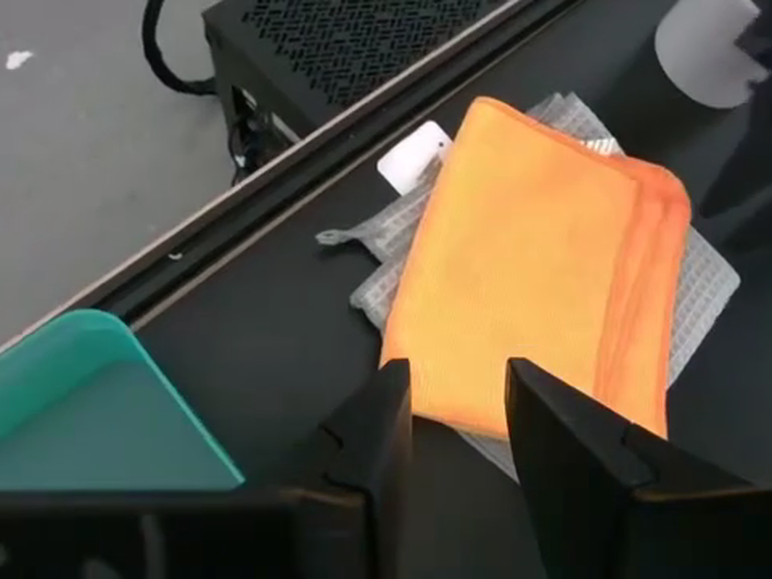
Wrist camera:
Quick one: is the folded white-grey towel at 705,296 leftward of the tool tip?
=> No.
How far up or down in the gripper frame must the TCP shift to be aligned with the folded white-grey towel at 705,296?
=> 6.1 cm down.
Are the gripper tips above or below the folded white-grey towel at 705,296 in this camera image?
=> Below.
